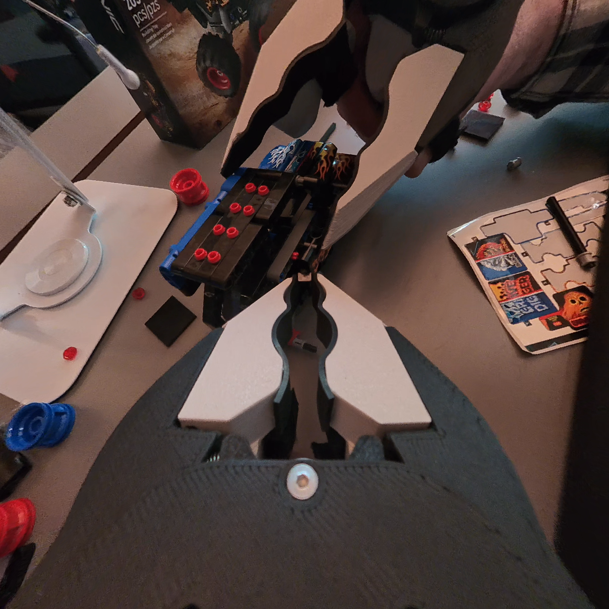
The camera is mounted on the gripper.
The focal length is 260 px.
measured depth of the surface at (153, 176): 29.3 cm
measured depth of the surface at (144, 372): 19.9 cm
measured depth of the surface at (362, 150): 12.4 cm
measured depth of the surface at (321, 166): 16.4 cm
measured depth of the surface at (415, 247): 20.4 cm
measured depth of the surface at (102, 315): 22.3 cm
